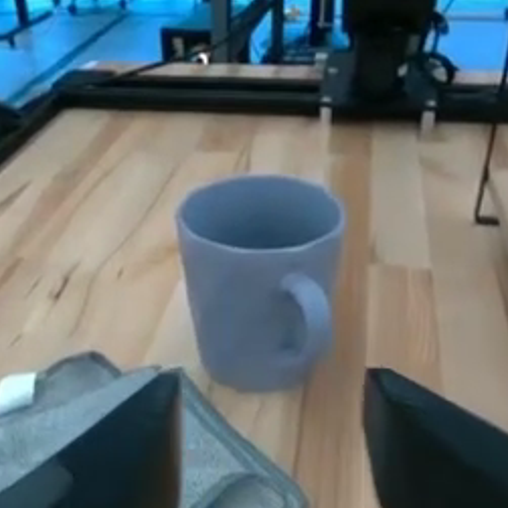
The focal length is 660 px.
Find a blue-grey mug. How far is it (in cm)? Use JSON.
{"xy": [260, 280], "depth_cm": 31.9}
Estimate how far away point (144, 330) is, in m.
0.428
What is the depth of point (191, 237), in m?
0.326
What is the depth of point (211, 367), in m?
0.381
